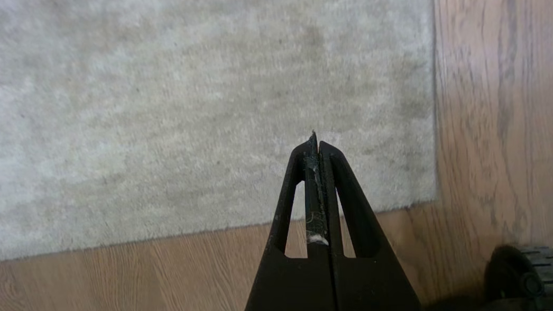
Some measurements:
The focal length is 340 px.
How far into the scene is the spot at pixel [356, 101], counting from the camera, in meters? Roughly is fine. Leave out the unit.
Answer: 0.50
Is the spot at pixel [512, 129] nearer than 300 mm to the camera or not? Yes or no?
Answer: No.
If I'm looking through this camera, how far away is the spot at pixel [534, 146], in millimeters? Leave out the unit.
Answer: 509
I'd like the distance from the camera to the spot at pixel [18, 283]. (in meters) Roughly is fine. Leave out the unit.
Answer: 0.62
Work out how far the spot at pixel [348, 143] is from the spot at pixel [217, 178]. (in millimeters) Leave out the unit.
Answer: 209
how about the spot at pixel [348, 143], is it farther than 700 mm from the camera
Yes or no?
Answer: No.
